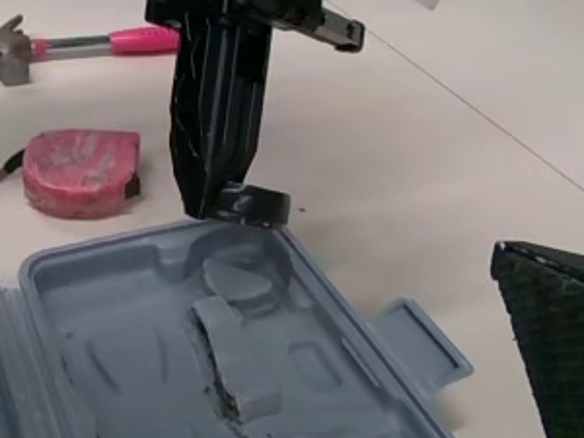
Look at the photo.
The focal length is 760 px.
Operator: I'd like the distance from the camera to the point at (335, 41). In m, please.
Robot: 0.315 metres
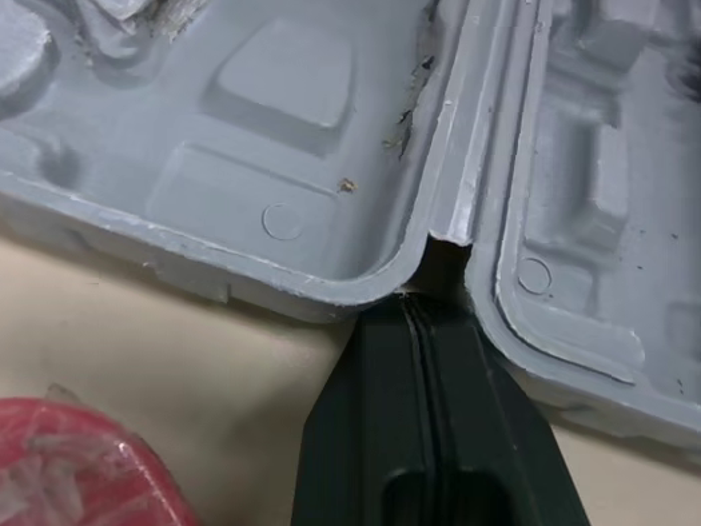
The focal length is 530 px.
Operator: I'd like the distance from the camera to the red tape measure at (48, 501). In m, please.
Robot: 0.066 metres
